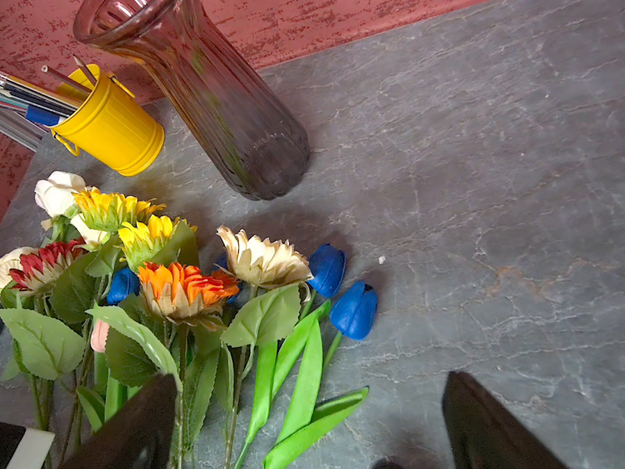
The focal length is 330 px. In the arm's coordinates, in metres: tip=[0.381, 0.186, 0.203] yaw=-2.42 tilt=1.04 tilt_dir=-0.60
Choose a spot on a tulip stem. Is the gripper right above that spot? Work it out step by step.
Tulip stem: at (338, 336)
Where the gripper would land: (406, 406)
Error right in the picture ≈ -0.046 m
Error up in the picture ≈ 0.047 m
Picture right, in the arm's axes = (cos(yaw), sin(yaw)) = (cos(-2.42), sin(-2.42)) = (-0.751, -0.661)
Picture up, in the arm's axes = (-sin(yaw), cos(yaw)) = (0.661, -0.751)
Move = error right × picture right + error up × picture up = -0.046 × (-0.751, -0.661) + 0.047 × (0.661, -0.751) = (0.066, -0.005) m
Target = tip + move = (0.381, 0.186) + (0.066, -0.005) = (0.447, 0.181) m
Length of the move = √(0.066² + (-0.005)²) = 0.066 m
Lined up (within 0.02 m)? 0.066 ≥ 0.02, so no
